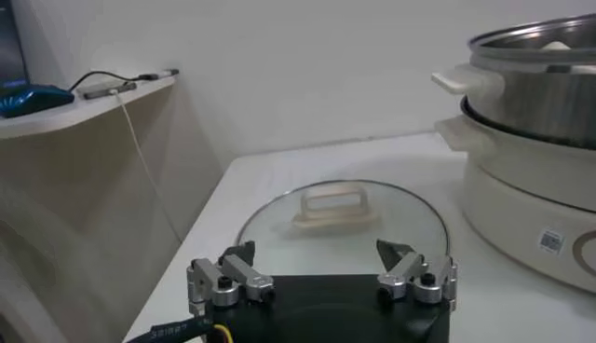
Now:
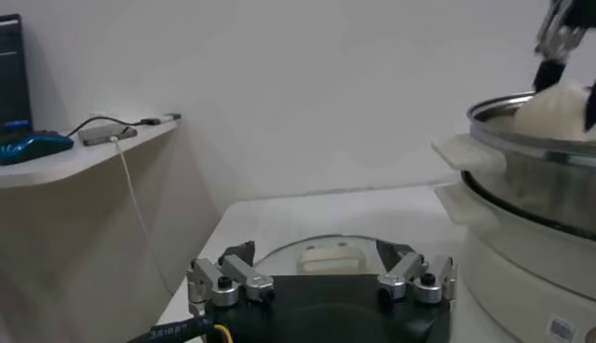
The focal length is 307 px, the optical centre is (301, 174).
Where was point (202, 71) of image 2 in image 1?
[197, 22]
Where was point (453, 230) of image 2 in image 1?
[453, 171]
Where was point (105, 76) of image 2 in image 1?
[99, 32]
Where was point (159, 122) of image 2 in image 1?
[157, 77]
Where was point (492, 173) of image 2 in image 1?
[490, 97]
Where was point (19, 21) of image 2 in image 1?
out of view
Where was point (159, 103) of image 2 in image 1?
[156, 60]
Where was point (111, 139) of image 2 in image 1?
[111, 92]
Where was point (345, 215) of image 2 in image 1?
[347, 163]
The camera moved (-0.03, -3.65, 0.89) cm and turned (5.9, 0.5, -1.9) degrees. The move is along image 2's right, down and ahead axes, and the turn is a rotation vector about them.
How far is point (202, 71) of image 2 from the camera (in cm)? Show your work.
Same point in image 1: (197, 22)
Lens distortion: small
Without the rotation = (197, 22) rotated by (-5.9, -0.5, 1.9) degrees = (203, 56)
Disparity in y = 56 - 71 = -15 px
Pixels from centre = 56 - 174 = -118 px
Depth = (focal length * move down - pixels from centre * move ahead) / disparity = (307 * (-3.65) - (-118) * 0.89) / (-15) = (-1120.55 - (-105.02)) / (-15) = -1015.53 / (-15) = 67.7 cm
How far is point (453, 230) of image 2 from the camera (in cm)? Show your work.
Same point in image 1: (453, 171)
Lens distortion: small
Without the rotation = (453, 171) rotated by (-5.9, -0.5, 1.9) degrees = (450, 208)
Disparity in y = 208 - 230 = -22 px
Pixels from centre = 208 - 174 = 34 px
Depth = (focal length * move down - pixels from centre * move ahead) / disparity = (307 * (-3.65) - 34 * 0.89) / (-22) = (-1120.55 - 30.26) / (-22) = -1150.81 / (-22) = 52.3 cm
